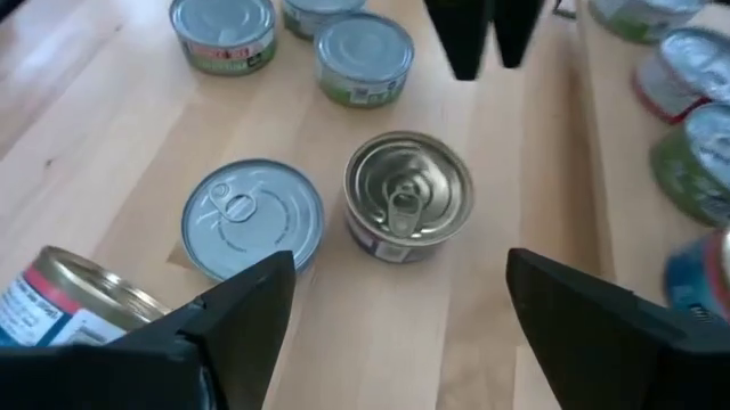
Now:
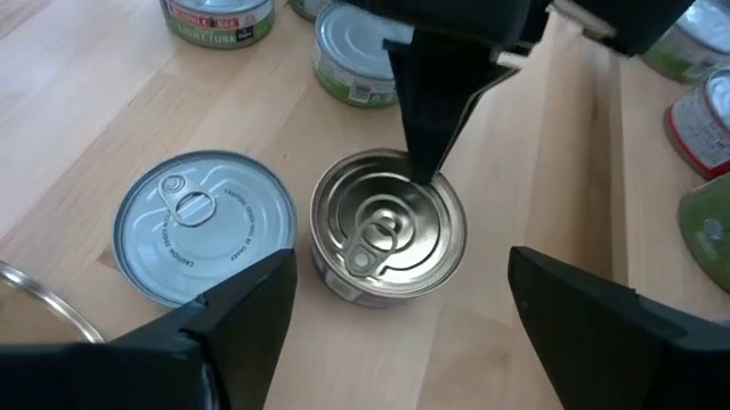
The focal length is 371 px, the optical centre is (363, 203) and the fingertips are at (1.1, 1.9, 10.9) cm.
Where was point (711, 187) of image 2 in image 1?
[675, 132]
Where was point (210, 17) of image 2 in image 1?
[225, 50]
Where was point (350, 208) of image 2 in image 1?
[377, 186]
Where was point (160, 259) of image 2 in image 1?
[220, 250]
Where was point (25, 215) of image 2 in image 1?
[107, 231]
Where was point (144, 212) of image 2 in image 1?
[201, 216]
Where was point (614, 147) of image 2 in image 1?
[588, 109]
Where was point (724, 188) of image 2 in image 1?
[683, 131]
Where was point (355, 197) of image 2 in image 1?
[378, 176]
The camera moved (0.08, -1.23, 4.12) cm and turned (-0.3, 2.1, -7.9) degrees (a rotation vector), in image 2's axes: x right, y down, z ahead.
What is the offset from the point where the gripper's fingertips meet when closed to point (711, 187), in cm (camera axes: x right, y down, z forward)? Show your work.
Same point in image 1: (675, 132)
Lens distortion: small
Without the rotation = (675, 132) rotated by (0.3, -2.1, 7.9) degrees = (659, 174)
Shift in x = 659 − 711 = -52 px
Pixels from centre = 659 − 363 = 296 px
Depth = (focal length × move right − pixels from centre × move ahead) / shift = (371 × 0.08 − 296 × 4.12) / (-52) = (29.68 − 1219.52) / (-52) = -1189.84 / (-52) = 22.9 cm
Right of the camera ≈ 21.7 cm
Down from the camera ≈ -1.0 cm
From the fingertips = (right, down, depth) − fingertips = (21.7, -1.0, 22.9) − (1.1, 1.9, 10.9) = (20.6, -2.9, 12.0) cm
Would closing now pinch that exact spot? no
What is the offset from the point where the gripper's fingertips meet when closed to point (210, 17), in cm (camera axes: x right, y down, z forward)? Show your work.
Same point in image 1: (225, 50)
Lens distortion: small
Without the rotation = (225, 50) rotated by (0.3, -2.1, 7.9) degrees = (232, 27)
Shift in x = 232 − 210 = 22 px
Pixels from centre = 232 − 363 = -131 px
Depth = (focal length × move right − pixels from centre × move ahead) / shift = (371 × 0.08 − (-131) × 4.12) / 22 = (29.68 − (-539.72)) / 22 = 569.4 / 22 = 25.9 cm
Right of the camera ≈ -10.8 cm
Down from the camera ≈ -13.1 cm
From the fingertips = (right, down, depth) − fingertips = (-10.8, -13.1, 25.9) − (1.1, 1.9, 10.9) = (-11.9, -15.0, 15.0) cm
Would closing now pinch that exact spot? no
